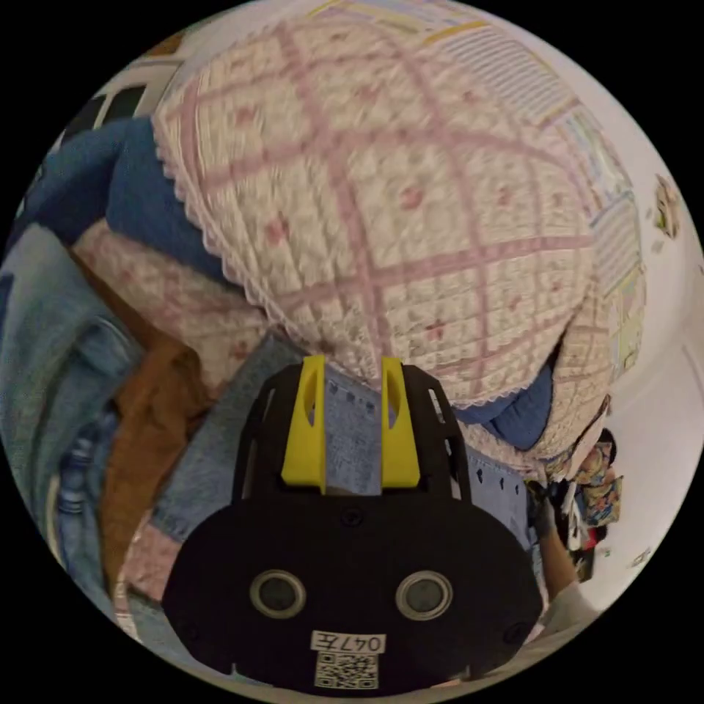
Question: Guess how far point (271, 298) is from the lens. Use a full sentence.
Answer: Measured from the camera, point (271, 298) is 31.4 cm away.

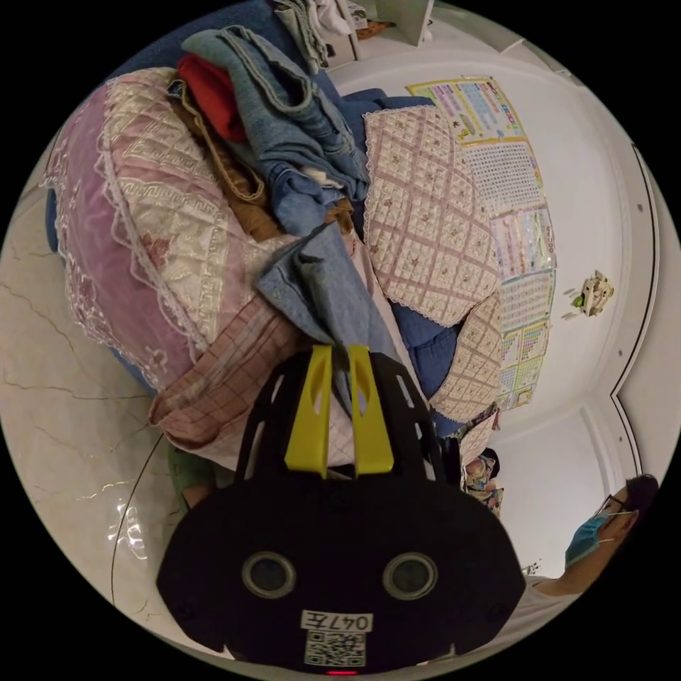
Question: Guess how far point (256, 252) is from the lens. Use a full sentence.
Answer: Measured from the camera, point (256, 252) is 24.5 cm away.

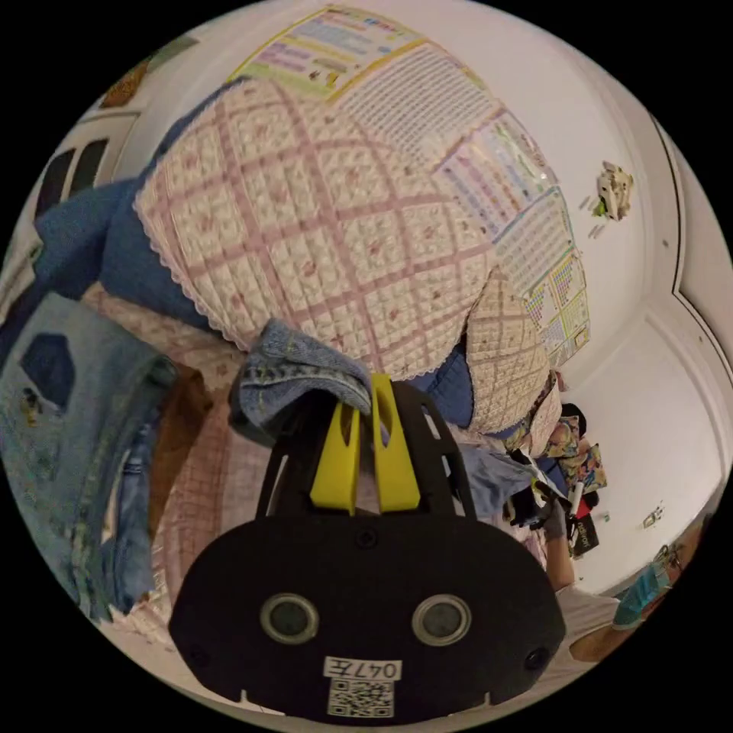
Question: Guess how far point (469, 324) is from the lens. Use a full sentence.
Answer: Measured from the camera, point (469, 324) is 94.1 cm away.

